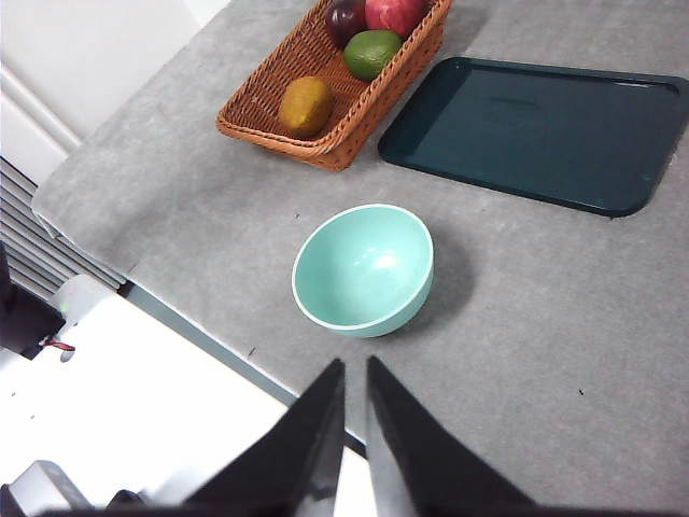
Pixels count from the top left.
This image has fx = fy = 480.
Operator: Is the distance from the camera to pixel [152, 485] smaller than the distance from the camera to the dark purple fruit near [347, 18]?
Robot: Yes
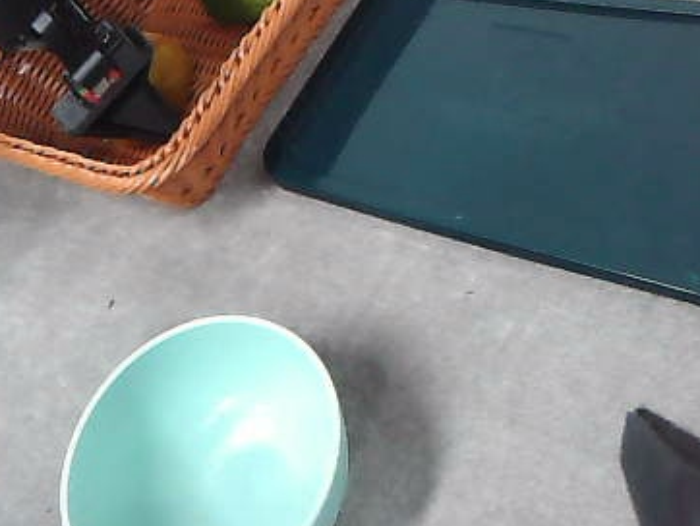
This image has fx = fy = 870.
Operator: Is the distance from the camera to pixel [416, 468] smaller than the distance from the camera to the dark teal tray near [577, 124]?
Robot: Yes
